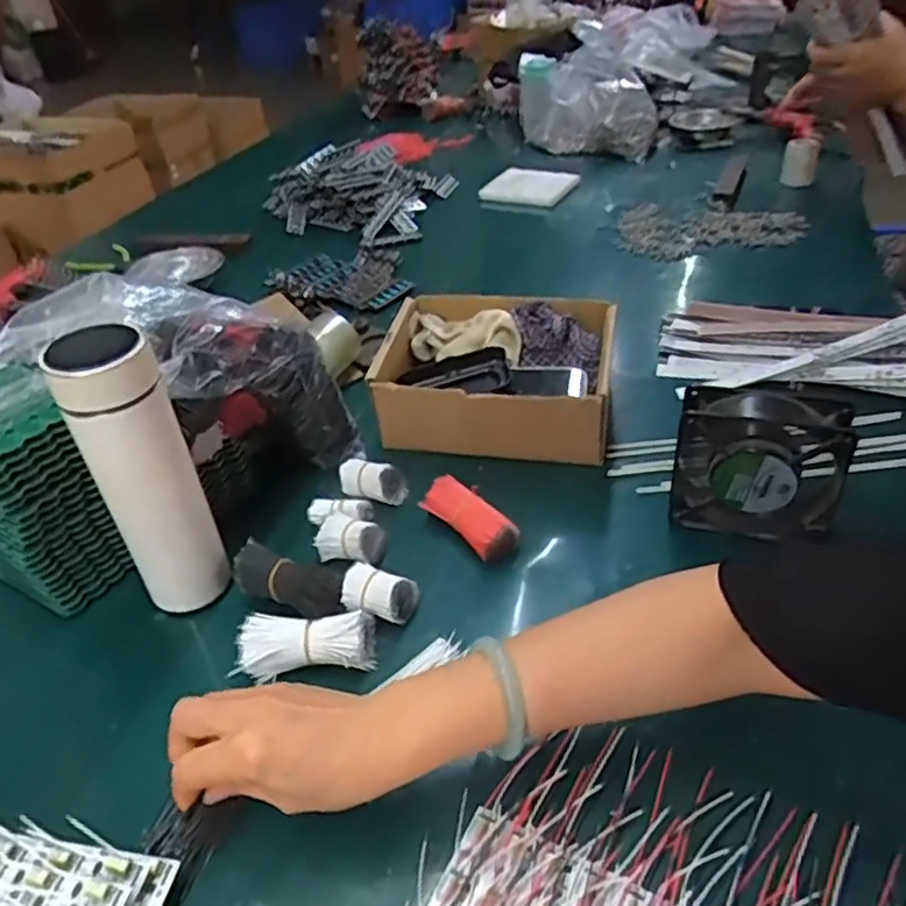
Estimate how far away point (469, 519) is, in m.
0.593
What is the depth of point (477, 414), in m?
0.675
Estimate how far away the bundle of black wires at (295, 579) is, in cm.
56.4
